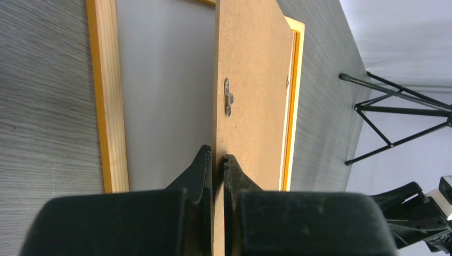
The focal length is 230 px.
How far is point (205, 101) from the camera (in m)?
0.278
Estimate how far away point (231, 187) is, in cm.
8.7
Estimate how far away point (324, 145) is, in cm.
63.0
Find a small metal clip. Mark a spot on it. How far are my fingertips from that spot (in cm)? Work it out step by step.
Where the fingertips would meet: at (220, 156), depth ≈ 14.9 cm
Small metal clip: at (229, 97), depth ≈ 14.4 cm
Ahead = object depth - fingertip depth = 14.4 - 14.9 = -0.5 cm
Right of the fingertips ≈ 0.6 cm
Down from the fingertips ≈ -3.8 cm
Straight-line distance = sqrt(ahead^2 + right^2 + down^2) = sqrt((-0.5)^2 + 0.6^2 + (-3.8)^2) = 3.9 cm
